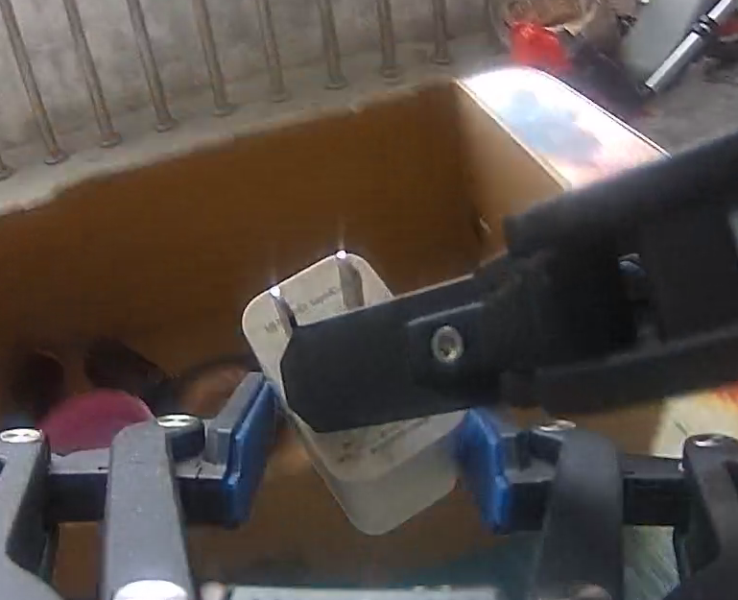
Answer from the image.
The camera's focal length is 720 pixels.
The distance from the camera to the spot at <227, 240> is 403 mm.
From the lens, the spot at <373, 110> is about 381 mm away.
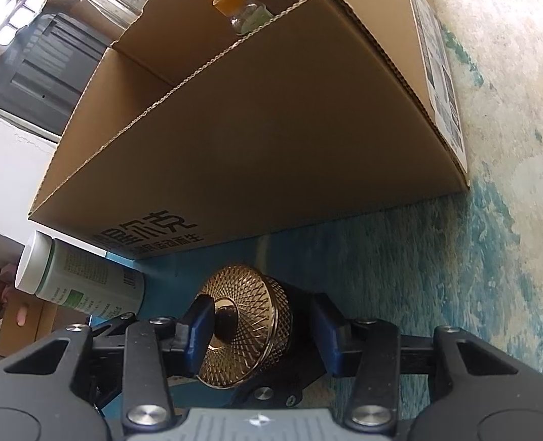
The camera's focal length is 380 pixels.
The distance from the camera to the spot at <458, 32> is 183 mm.
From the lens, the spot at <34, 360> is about 70 mm away.
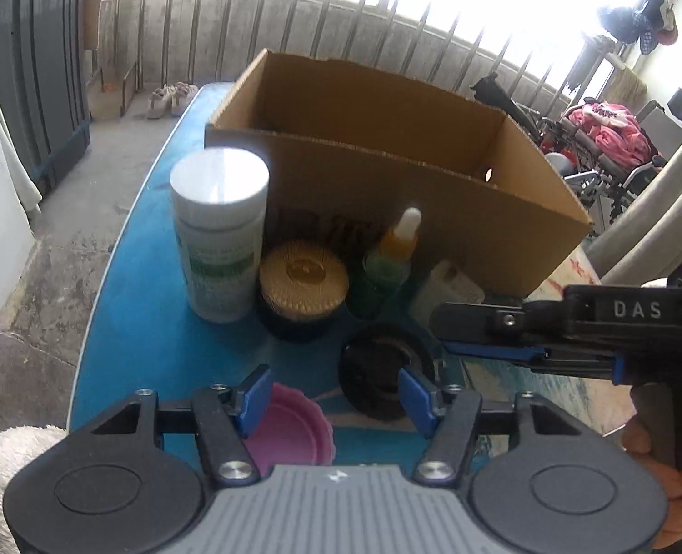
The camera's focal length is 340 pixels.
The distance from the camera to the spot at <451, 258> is 262 mm.
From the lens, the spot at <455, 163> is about 417 mm away.
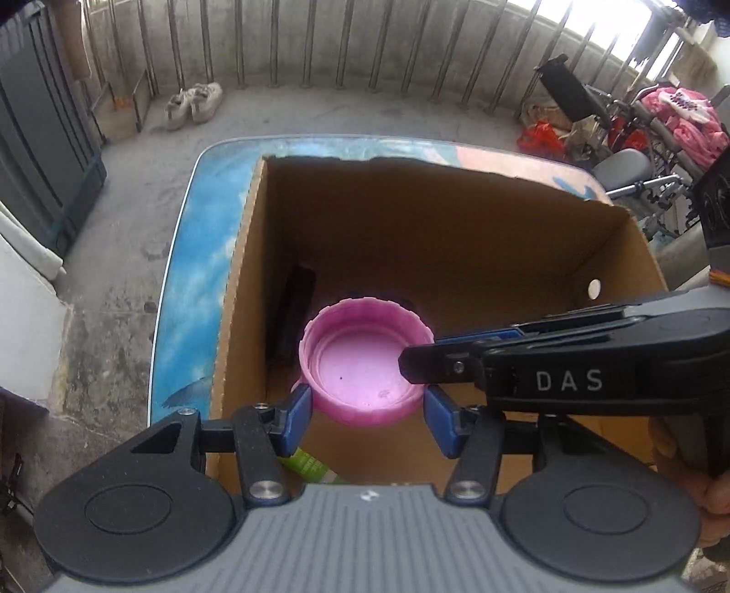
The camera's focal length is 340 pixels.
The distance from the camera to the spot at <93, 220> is 787 mm.
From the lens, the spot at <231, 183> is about 306 mm away.
